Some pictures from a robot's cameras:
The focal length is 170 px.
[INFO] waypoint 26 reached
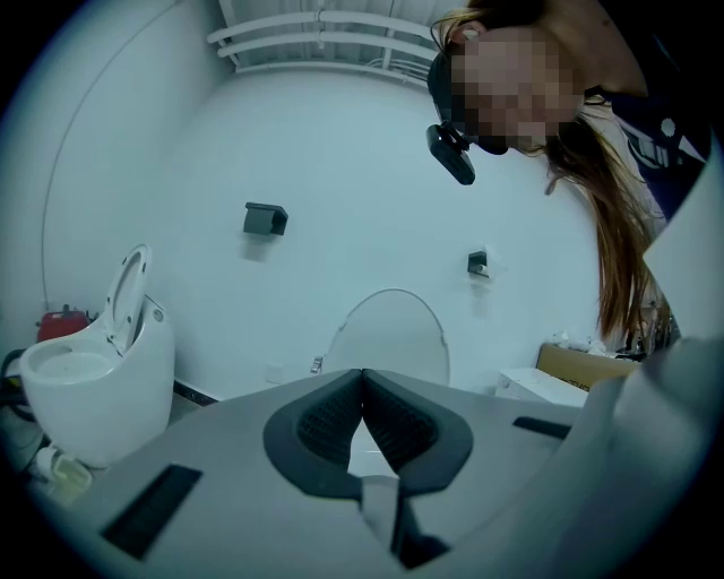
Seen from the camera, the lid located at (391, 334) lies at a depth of 19.3 in.
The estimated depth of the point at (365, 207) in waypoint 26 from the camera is 32.9 in.
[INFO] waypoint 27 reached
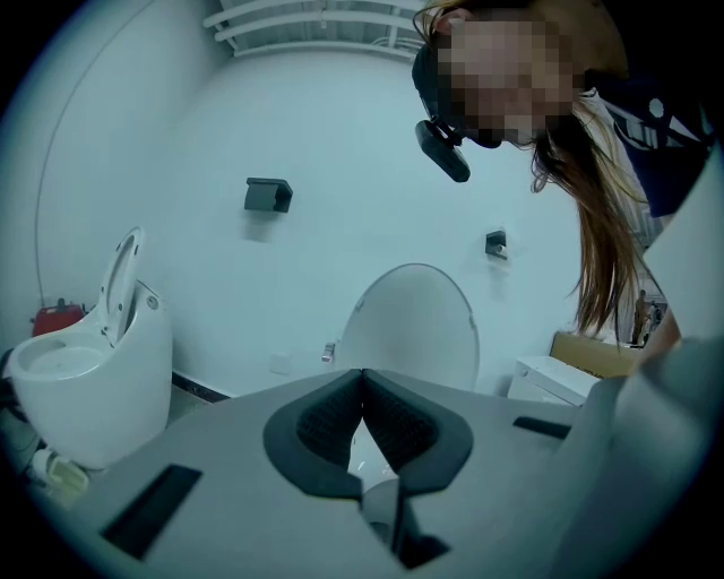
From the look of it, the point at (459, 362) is 15.7 in from the camera.
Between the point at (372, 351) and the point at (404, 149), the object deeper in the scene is the point at (404, 149).
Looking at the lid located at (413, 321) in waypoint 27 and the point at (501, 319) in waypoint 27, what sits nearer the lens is the lid located at (413, 321) in waypoint 27.
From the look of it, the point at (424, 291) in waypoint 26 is 33.6 in from the camera.
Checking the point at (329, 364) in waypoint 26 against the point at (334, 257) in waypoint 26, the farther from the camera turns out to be the point at (334, 257) in waypoint 26.
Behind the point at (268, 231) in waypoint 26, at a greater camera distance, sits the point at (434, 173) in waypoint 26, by 8.5 in.
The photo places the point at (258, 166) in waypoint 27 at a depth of 26.7 in.
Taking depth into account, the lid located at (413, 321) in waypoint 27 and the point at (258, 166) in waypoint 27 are 39.1 in apart.
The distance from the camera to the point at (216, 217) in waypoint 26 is 29.1 in.
